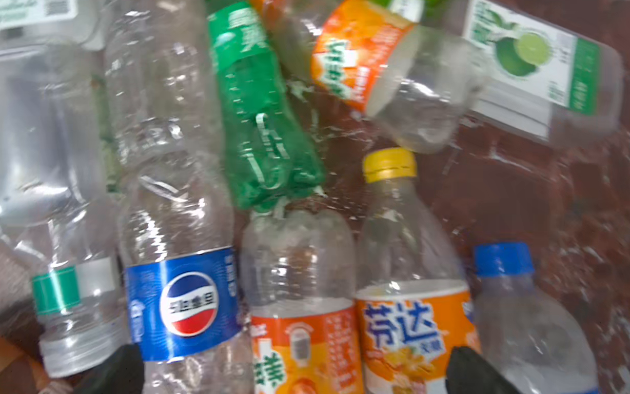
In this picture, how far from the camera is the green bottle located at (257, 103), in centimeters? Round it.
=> 18 cm
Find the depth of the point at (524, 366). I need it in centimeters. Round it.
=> 19 cm
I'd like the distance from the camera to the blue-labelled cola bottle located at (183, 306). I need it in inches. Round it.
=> 6 in
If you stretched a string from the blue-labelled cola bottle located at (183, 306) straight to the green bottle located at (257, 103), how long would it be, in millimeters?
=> 99 mm
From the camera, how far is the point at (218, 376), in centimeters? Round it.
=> 17 cm
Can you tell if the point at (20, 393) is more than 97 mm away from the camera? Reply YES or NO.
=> YES
